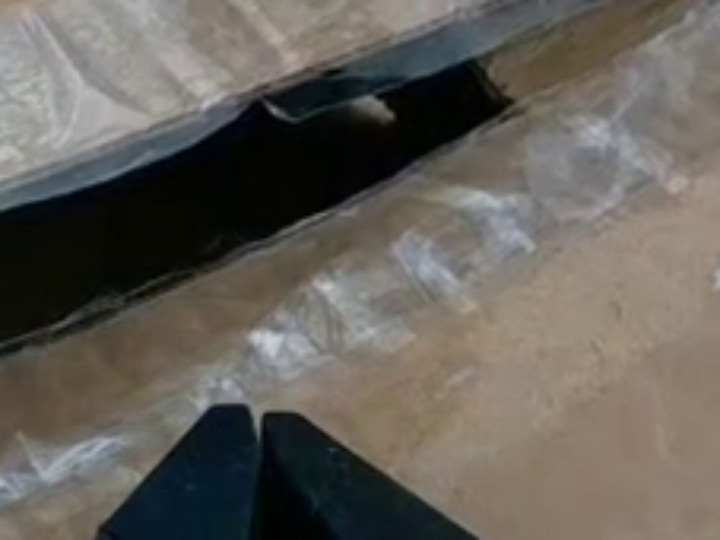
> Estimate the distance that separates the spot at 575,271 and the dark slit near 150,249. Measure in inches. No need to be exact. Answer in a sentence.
The real-world distance between the spot at 575,271 and the dark slit near 150,249 is approximately 2 in.
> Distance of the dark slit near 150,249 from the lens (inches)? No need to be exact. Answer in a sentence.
The dark slit near 150,249 is at a depth of 5 in.
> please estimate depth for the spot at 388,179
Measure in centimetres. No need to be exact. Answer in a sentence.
In camera coordinates, the spot at 388,179 has a depth of 14 cm.
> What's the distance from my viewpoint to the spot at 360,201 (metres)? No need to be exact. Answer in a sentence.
Along the camera's viewing axis, the spot at 360,201 is 0.13 m out.
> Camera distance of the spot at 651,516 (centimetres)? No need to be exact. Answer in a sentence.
Looking through the camera, the spot at 651,516 is about 12 cm away.
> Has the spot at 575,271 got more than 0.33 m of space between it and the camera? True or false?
false
